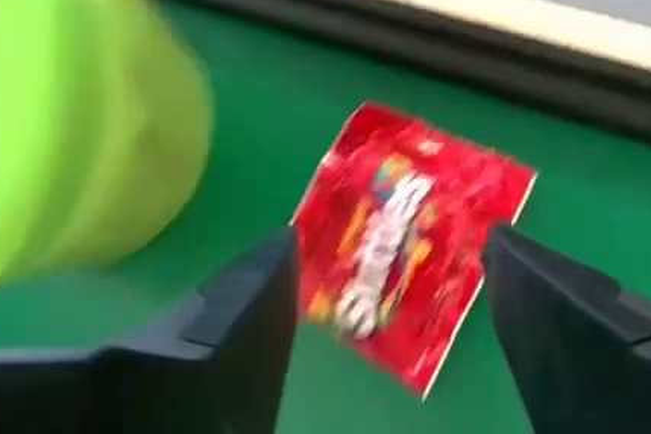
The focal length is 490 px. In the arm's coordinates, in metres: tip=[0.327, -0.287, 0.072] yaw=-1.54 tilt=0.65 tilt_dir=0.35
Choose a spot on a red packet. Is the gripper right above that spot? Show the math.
Red packet: at (410, 240)
Where the gripper would land: (424, 262)
Error right in the picture ≈ -0.005 m
Error up in the picture ≈ 0.008 m
Picture right, in the arm's axes = (cos(yaw), sin(yaw)) = (cos(-1.54), sin(-1.54)) = (0.031, -1.000)
Picture up, in the arm's axes = (-sin(yaw), cos(yaw)) = (1.000, 0.031)
Move = error right × picture right + error up × picture up = -0.005 × (0.031, -1.000) + 0.008 × (1.000, 0.031) = (0.008, 0.005) m
Goal = tip + move = (0.327, -0.287) + (0.008, 0.005) = (0.335, -0.282) m
Distance to move = √(0.008² + 0.005²) = 0.009 m
Lined up (within 0.02 m)? 0.009 < 0.02, so yes
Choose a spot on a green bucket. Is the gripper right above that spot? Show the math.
Green bucket: at (25, 146)
Where the gripper would land: (424, 262)
Error right in the picture ≈ -0.072 m
Error up in the picture ≈ 0.019 m
Picture right, in the arm's axes = (cos(yaw), sin(yaw)) = (cos(-1.54), sin(-1.54)) = (0.031, -1.000)
Picture up, in the arm's axes = (-sin(yaw), cos(yaw)) = (1.000, 0.031)
Move = error right × picture right + error up × picture up = -0.072 × (0.031, -1.000) + 0.019 × (1.000, 0.031) = (0.017, 0.073) m
Goal = tip + move = (0.327, -0.287) + (0.017, 0.073) = (0.344, -0.214) m
Distance to move = √(0.017² + 0.073²) = 0.075 m
Lined up (within 0.02 m)? 0.075 ≥ 0.02, so no
